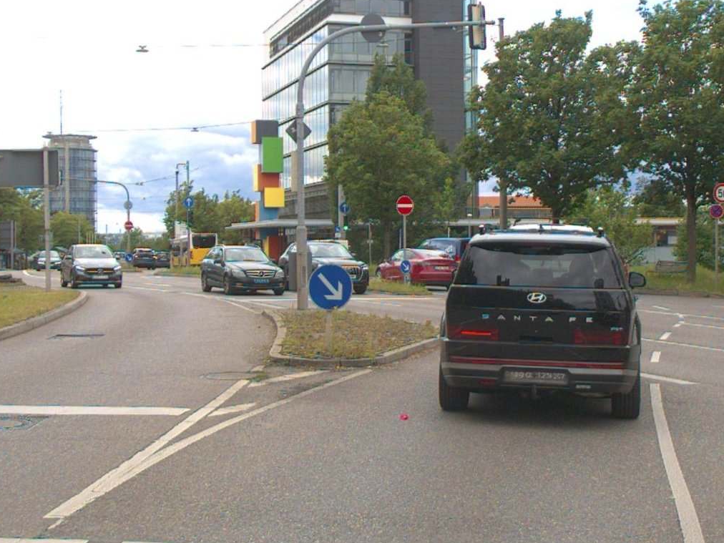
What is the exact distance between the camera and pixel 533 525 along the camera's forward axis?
6794mm

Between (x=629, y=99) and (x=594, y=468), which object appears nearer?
(x=594, y=468)

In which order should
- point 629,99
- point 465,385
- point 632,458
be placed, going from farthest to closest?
point 629,99, point 465,385, point 632,458

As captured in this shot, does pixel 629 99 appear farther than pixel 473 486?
Yes

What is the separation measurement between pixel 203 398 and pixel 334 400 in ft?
4.56

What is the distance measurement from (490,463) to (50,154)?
21.8 m

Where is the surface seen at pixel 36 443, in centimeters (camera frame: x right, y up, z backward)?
(-267, -135, -962)

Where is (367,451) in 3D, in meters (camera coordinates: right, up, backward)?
(0.04, -1.37, -9.26)

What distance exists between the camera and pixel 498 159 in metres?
45.9

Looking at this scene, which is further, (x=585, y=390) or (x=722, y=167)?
(x=722, y=167)

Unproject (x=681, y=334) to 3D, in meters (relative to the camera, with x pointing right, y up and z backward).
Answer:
(5.97, -1.11, -21.45)

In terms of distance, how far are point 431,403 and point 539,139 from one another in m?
32.0

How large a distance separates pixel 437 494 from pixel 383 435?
8.02ft

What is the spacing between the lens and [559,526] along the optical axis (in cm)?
679

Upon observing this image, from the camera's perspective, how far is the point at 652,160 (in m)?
37.2

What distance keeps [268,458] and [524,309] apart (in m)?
2.48

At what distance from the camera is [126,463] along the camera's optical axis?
8.58 meters

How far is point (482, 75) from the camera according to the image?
4697 centimetres

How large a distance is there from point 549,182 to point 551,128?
118 inches

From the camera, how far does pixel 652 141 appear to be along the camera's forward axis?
37.7 metres

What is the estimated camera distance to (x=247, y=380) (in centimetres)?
1406

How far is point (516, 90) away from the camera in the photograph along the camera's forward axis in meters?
47.8

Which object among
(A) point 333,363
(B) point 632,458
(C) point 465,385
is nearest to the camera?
(B) point 632,458
